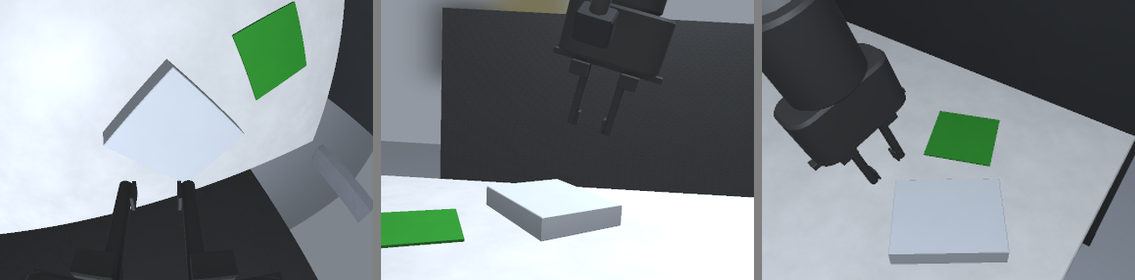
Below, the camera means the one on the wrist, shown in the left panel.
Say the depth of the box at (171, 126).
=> 0.218m
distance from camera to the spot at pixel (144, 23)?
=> 0.163m
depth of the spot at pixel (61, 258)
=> 0.572m
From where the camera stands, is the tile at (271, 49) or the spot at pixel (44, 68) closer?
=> the spot at pixel (44, 68)
